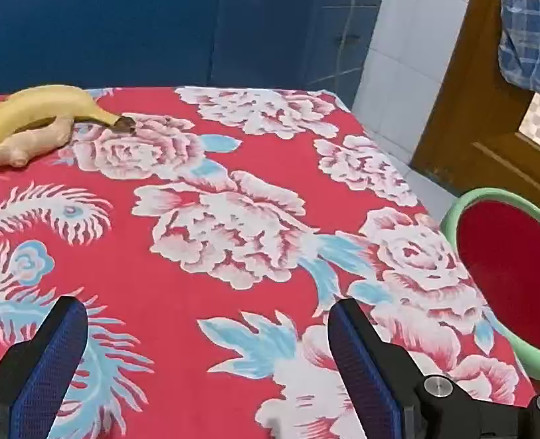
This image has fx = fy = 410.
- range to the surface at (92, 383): 0.19m.
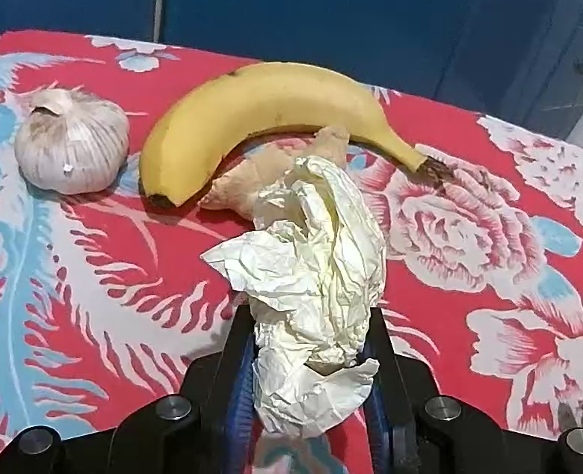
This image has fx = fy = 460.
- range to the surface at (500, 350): 0.19m.
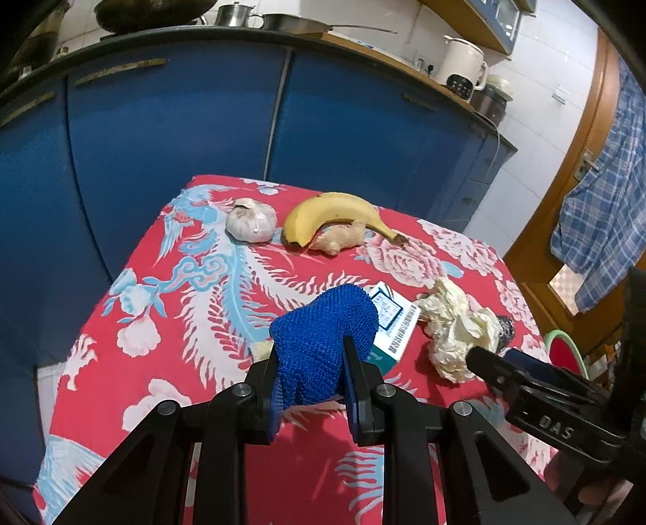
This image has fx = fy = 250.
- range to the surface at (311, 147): 0.50m.
